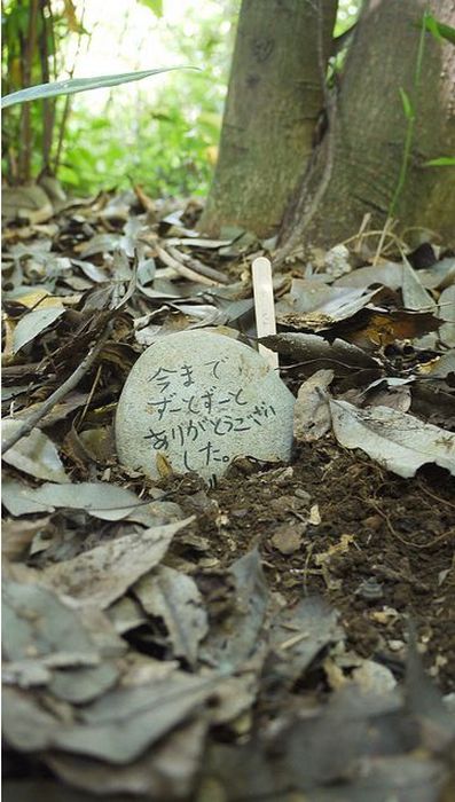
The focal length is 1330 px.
(1) Depth comparison between the wooden popsicle stick at column 265, row 306 and the curled dry leaf at column 111, row 566: which is farther? Return JSON.
Solution: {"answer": "wooden popsicle stick"}
(2) Estimate how far from the lens point column 267, row 44 is. Give it in mm. Return JSON.
Solution: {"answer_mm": 938}
(3) Which is further into the scene, point column 350, row 660 or the gray stone at column 201, row 408? Return JSON.
Solution: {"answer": "gray stone at column 201, row 408"}
(4) Checking: how far is point column 287, row 498 from my camera right now? Give it in mm. Return JSON.
Solution: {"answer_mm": 623}
(5) From this vantage point, how far off is point column 363, row 523? Give it in mm. Return JSON.
Solution: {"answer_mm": 612}
